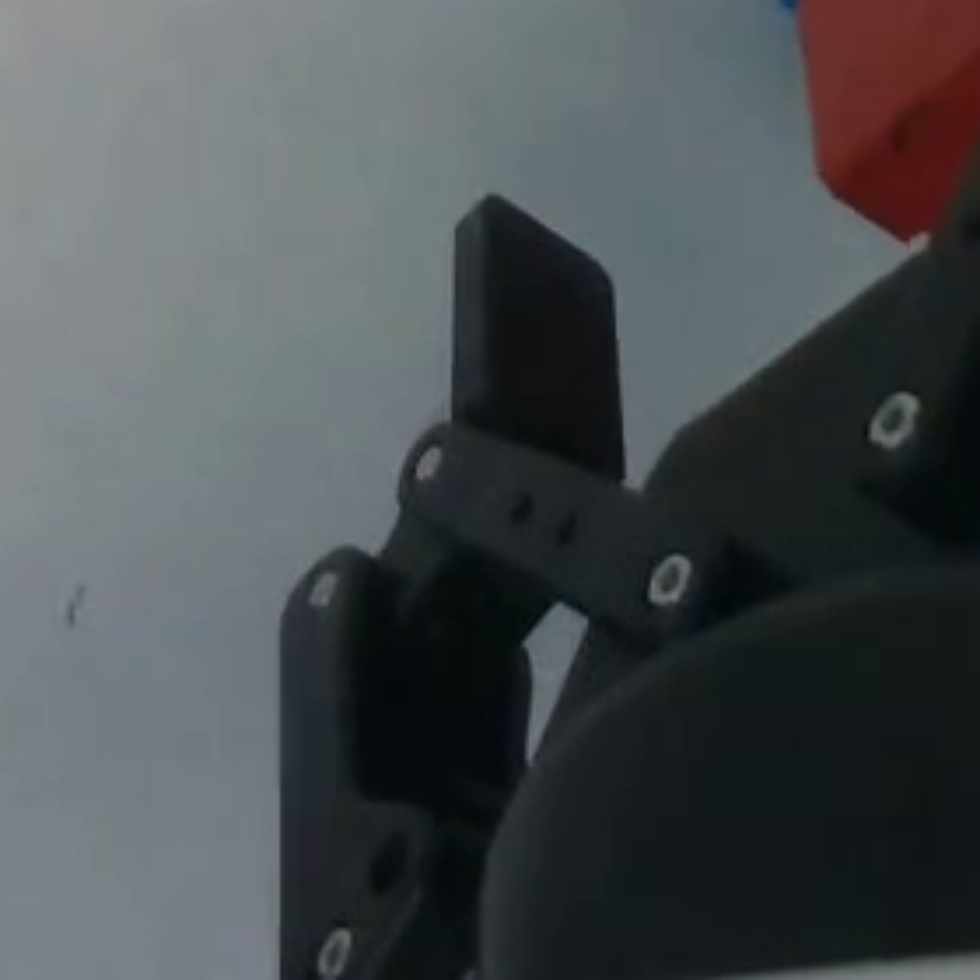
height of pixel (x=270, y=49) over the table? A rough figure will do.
0.00 metres
